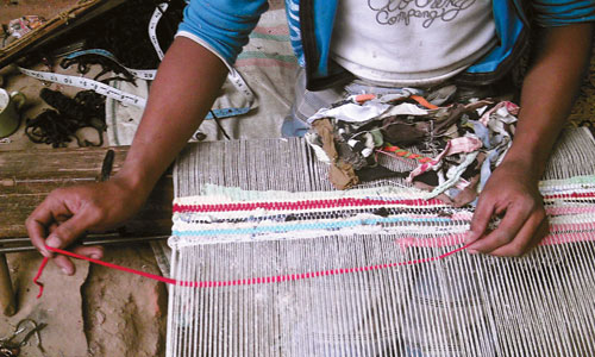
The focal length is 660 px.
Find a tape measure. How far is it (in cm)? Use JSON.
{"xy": [87, 86], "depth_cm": 120.1}
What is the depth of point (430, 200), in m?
0.69
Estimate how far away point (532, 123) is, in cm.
71.6
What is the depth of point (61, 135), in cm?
124.9
